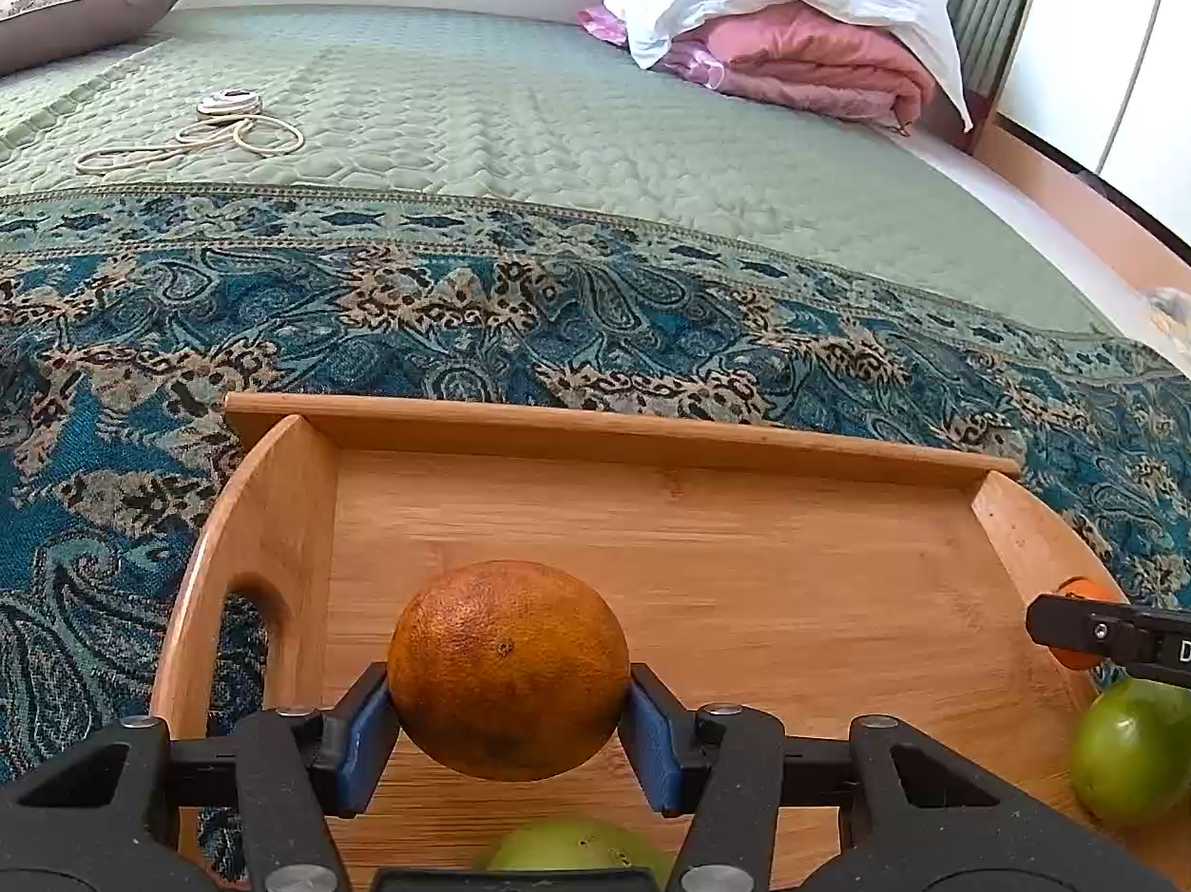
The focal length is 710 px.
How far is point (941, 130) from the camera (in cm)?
121.9
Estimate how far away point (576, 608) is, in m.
0.13
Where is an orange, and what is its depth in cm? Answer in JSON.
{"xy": [509, 670], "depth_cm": 12.1}
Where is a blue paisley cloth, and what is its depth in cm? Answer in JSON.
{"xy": [71, 497], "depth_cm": 21.7}
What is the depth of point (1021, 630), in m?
0.25
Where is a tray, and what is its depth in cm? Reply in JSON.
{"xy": [708, 535], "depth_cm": 25.3}
